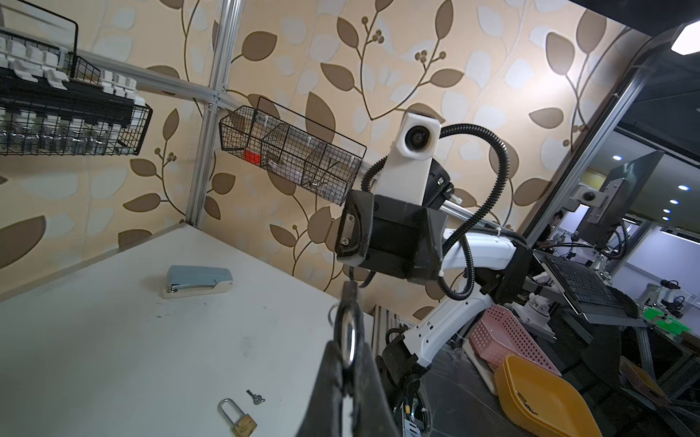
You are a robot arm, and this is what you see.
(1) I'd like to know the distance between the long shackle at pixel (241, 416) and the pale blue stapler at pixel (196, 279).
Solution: 12.1 inches
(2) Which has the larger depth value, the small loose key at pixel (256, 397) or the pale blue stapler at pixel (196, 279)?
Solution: The pale blue stapler
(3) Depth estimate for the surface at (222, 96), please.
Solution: 29.6 inches
